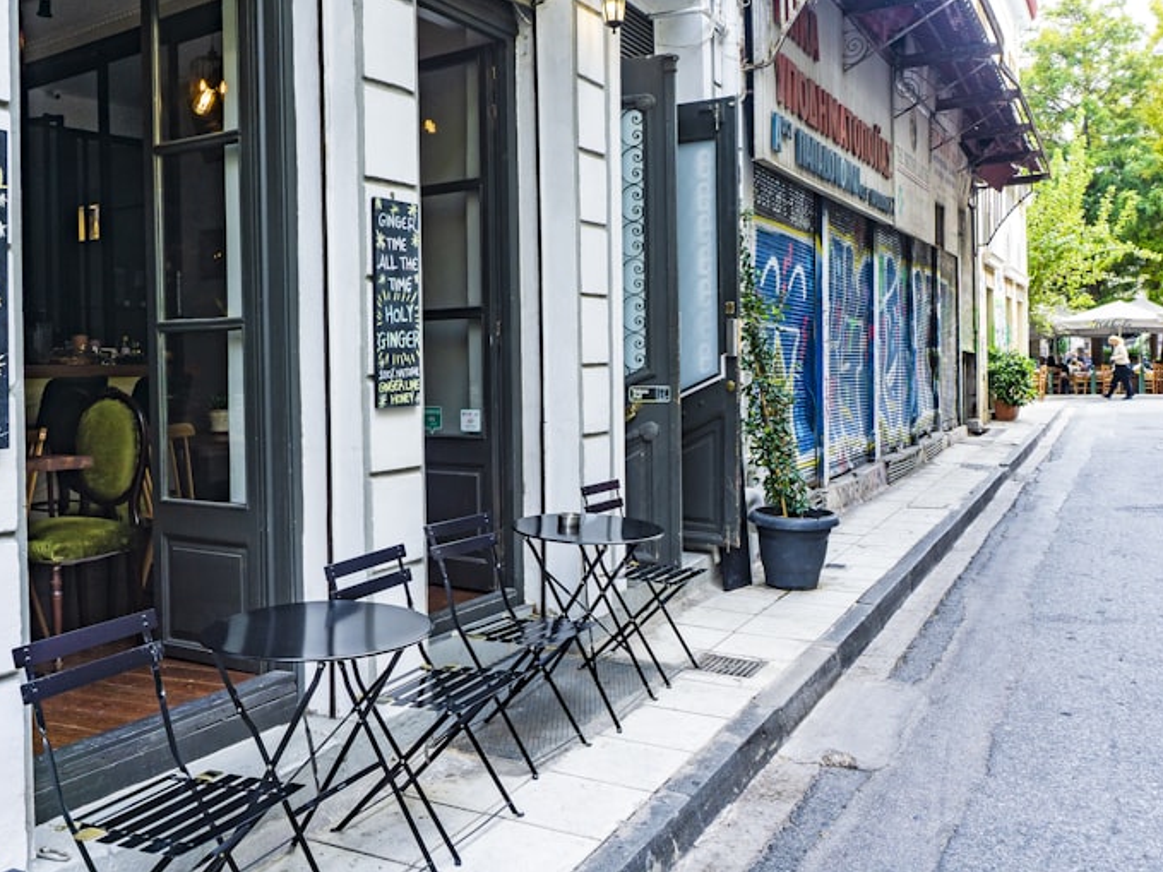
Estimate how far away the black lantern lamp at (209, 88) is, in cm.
471.9
